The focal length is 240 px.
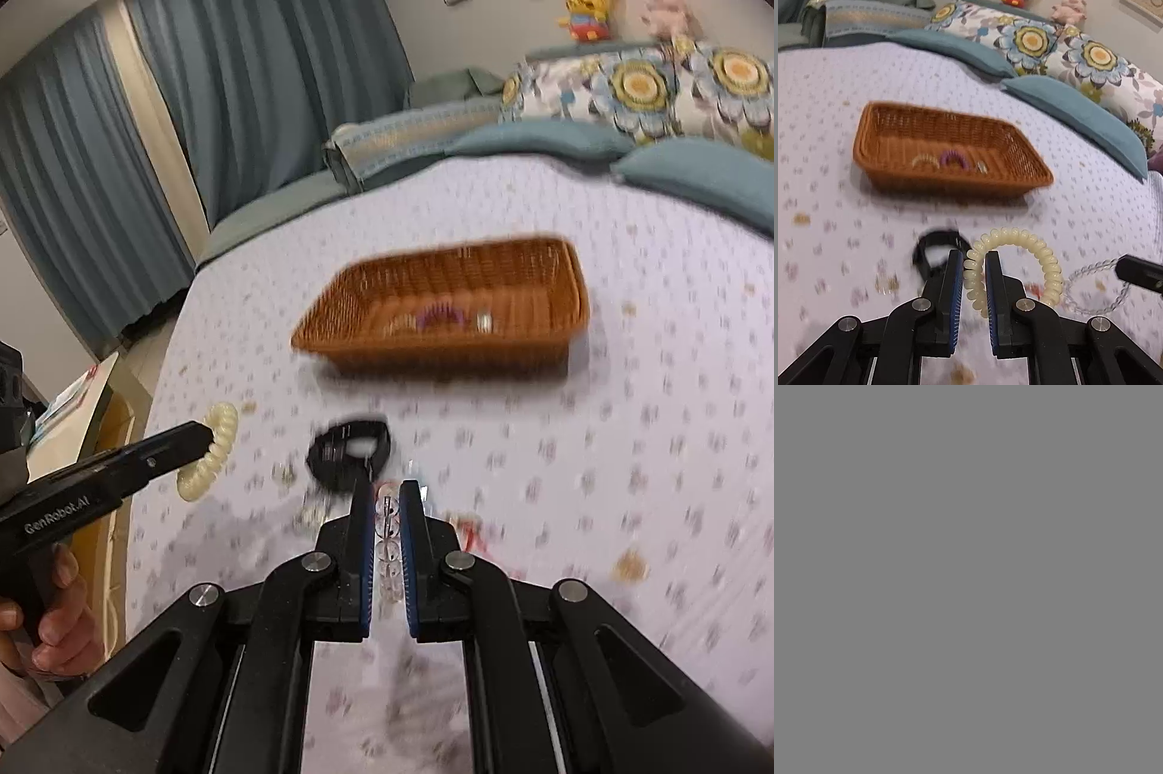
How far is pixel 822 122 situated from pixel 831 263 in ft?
0.971

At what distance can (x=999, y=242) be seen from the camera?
0.133 meters

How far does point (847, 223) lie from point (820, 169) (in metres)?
0.106

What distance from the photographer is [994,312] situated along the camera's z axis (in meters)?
0.077

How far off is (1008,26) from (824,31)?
2.861 feet

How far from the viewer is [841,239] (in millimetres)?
226

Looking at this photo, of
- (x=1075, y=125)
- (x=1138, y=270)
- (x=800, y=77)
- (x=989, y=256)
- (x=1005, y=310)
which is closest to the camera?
(x=1005, y=310)

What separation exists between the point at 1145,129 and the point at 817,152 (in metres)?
1.107

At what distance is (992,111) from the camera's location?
2.298ft

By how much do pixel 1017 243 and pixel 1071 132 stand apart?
75.3cm

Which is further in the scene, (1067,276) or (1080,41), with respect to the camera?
(1080,41)

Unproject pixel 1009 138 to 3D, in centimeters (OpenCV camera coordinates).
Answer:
(7.6, -10.4, 46.2)

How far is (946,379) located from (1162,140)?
44.85 inches

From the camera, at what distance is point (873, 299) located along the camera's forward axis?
193mm

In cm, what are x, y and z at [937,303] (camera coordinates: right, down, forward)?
(-1.2, 4.0, 8.1)

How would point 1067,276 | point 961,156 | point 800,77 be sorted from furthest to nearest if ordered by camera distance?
point 800,77, point 961,156, point 1067,276

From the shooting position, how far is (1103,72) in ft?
2.740

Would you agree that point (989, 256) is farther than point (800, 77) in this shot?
No

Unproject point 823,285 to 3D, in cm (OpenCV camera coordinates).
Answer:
(-13.6, 8.4, 18.0)

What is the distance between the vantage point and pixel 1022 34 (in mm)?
955

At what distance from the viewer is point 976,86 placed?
0.811m

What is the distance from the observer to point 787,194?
233mm

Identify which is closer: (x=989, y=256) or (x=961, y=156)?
(x=989, y=256)
